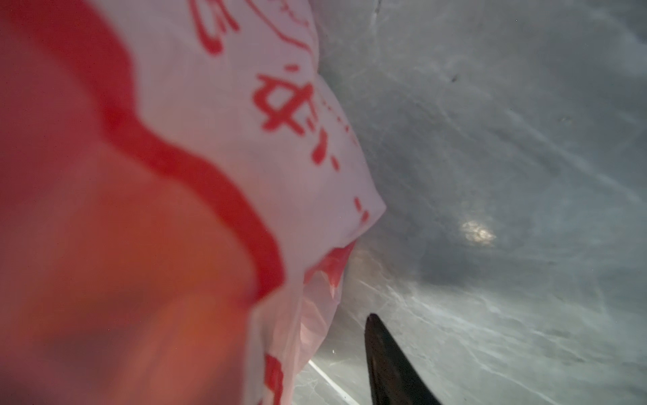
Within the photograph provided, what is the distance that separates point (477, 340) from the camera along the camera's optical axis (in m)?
0.113

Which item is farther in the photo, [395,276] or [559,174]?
[395,276]

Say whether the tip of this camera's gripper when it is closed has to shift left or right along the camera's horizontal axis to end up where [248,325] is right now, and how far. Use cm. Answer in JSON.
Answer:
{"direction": "left", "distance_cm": 1.7}

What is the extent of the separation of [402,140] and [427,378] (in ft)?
0.415

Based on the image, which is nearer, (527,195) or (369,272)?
(527,195)

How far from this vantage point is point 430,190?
10.0cm

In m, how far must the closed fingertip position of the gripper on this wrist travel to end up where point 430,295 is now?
0.062

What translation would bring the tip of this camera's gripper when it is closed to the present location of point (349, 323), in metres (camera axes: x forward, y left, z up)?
(0.042, -0.021, -0.021)

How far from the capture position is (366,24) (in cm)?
9.0

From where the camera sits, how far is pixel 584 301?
0.305ft

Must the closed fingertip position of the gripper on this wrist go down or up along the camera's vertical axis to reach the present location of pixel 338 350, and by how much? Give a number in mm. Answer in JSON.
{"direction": "down", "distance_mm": 42}

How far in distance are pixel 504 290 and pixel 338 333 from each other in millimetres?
91

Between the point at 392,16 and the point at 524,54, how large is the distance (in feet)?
0.155

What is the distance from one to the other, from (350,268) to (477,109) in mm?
89

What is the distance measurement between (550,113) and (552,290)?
6.8 centimetres

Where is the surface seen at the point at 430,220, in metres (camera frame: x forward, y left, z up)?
(0.104, -0.052, -0.010)

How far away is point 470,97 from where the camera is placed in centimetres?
8.6

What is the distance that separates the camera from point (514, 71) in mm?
80

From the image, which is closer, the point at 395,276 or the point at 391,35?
the point at 391,35

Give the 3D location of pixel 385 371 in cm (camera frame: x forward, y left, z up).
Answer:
(6.8, -2.1, -4.9)

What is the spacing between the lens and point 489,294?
4.12 inches

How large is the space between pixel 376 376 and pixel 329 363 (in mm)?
85

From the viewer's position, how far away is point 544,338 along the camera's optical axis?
0.102 metres

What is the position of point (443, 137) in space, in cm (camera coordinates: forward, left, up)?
(9.3, -5.2, 2.3)

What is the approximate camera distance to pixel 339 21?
0.093 metres
